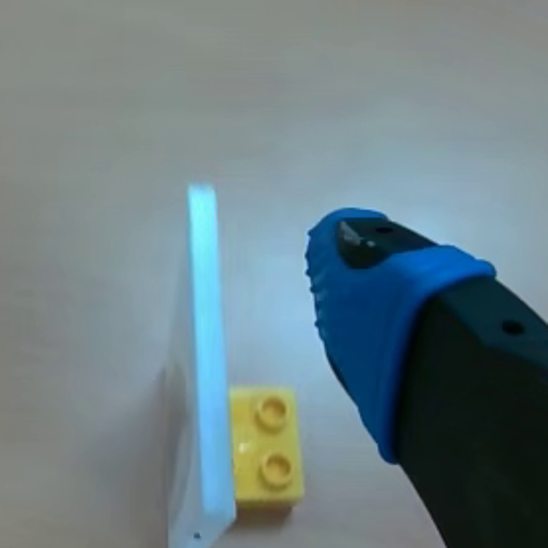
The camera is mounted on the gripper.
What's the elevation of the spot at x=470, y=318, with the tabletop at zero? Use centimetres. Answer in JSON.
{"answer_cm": 15.5}

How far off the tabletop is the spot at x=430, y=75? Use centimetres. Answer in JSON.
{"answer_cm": 0.0}

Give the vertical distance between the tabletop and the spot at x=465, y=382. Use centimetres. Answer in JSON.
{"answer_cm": 15.1}

